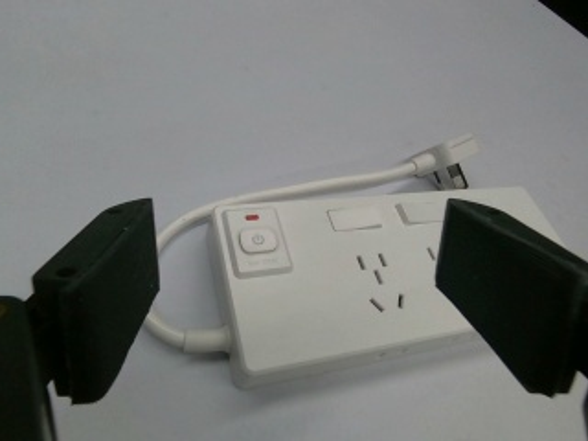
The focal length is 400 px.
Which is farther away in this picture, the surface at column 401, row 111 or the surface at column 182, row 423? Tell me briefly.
I'd go with the surface at column 401, row 111.

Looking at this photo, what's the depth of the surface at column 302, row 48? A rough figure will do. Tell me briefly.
Close to 35 cm.

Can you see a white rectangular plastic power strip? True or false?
true

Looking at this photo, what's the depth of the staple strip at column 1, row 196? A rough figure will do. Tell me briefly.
This image doesn't seem to have a staple strip in it.

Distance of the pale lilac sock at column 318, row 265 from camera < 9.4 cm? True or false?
I can't spot any pale lilac sock.

